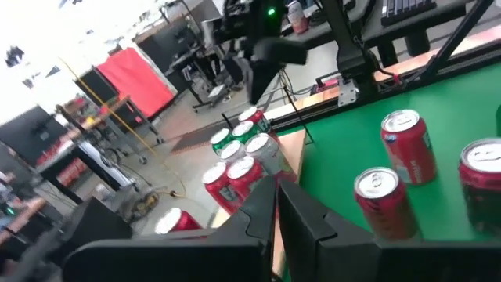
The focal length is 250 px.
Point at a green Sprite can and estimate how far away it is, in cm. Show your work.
Position in the image: (221, 138)
Opposite edges: (213, 148), (229, 132)
Size in pixels = √((229 − 213)² + (148 − 132)²) = 23 px
True size ≈ 5.7 cm
Depth = focal length × true size ÷ size in pixels = 250 × 5.7 ÷ 23 = 62.0 cm
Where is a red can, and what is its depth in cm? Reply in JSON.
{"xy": [481, 153], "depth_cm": 28.7}
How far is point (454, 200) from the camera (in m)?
0.383
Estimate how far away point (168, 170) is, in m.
3.367
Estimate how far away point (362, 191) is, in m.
0.335
